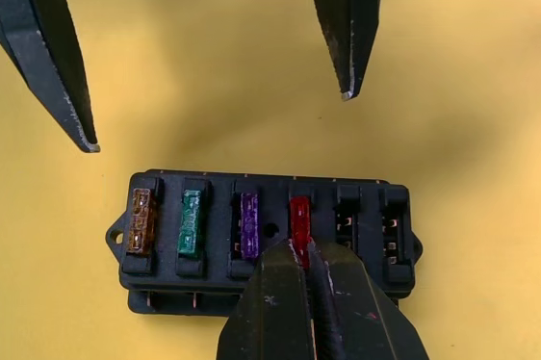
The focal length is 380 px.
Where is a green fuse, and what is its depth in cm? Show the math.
Position in the image: (189, 241)
Edge pixels: (188, 256), (193, 190)
Size in the image = √((193 - 188)² + (256 - 190)²) = 66 px
Physical size ≈ 2.1 cm
Distance from the camera = focal length × physical size / size in the image = 380 × 2.1 / 66 = 12.1 cm
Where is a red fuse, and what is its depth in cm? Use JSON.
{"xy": [298, 204], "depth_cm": 11.6}
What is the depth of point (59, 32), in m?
0.091
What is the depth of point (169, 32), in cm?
16.2
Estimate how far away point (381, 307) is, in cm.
6.8
